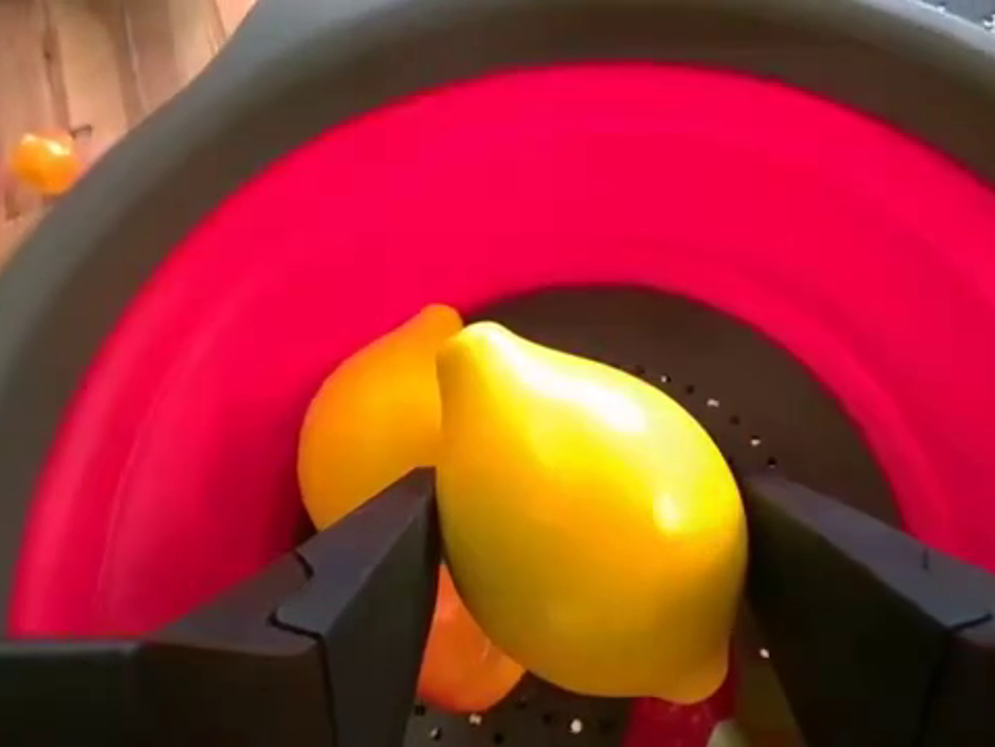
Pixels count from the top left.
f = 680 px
- With pixel x growing to the right, is the x of the orange fruit near [365, 424] minus the x of the glossy yellow plastic lemon near [581, 517] negative or positive?
- negative
- To crop away whatever lies beyond the orange fruit near [365, 424], on the side opposite the glossy yellow plastic lemon near [581, 517], which edge of the image would you trim, left or right?
- left
- If depth keying removed only the more distant of the orange fruit near [365, 424] and the glossy yellow plastic lemon near [581, 517], would the glossy yellow plastic lemon near [581, 517] stay in the picture?
- yes
- Considering only the orange fruit near [365, 424] and the glossy yellow plastic lemon near [581, 517], is the orange fruit near [365, 424] in the background or the foreground?
- the background
